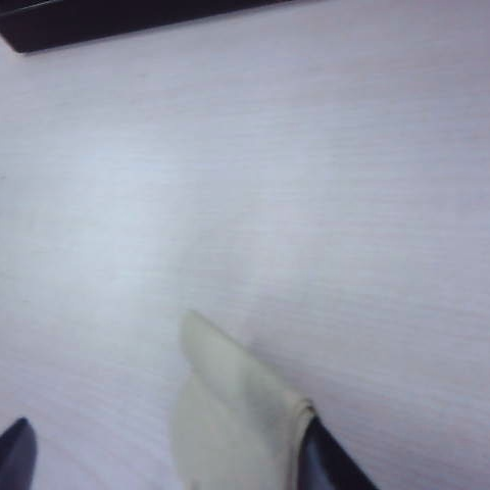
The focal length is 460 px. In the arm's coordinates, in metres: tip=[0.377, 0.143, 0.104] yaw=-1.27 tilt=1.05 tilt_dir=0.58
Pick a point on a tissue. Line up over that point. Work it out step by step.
Tissue: at (230, 409)
Going straight down, the gripper lands at: (270, 438)
Offset right in the image ≈ -0.016 m
Offset up in the image ≈ 0.009 m
Image right, in the arm's axes = (cos(yaw), sin(yaw)) = (cos(-1.27), sin(-1.27)) = (0.296, -0.955)
Image up, in the arm's axes = (-sin(yaw), cos(yaw)) = (0.955, 0.296)
Move = offset right · image right + offset up · image up = -0.016 · (0.296, -0.955) + 0.009 · (0.955, 0.296) = (0.004, 0.018) m
Target = tip + move = (0.377, 0.143) + (0.004, 0.018) = (0.381, 0.161) m
Distance to move = √(0.004² + 0.018²) = 0.018 m
Lined up already (within 0.02 m)? 0.018 < 0.02, so yes
